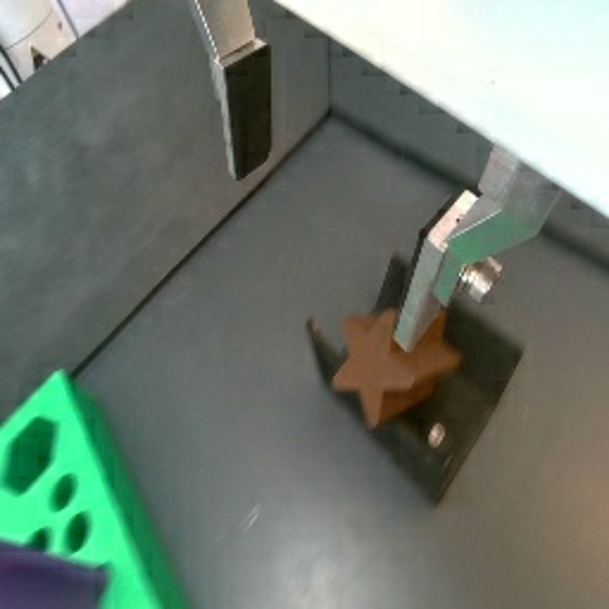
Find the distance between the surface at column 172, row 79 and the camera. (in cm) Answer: 43.0 cm
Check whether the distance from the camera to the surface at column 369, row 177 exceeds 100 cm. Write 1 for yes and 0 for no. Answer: 0
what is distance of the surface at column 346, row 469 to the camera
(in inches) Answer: 11.9 in
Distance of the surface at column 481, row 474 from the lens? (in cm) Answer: 27.7 cm
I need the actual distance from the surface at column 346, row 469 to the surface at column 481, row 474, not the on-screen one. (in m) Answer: 0.102 m
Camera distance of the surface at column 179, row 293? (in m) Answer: 0.427 m
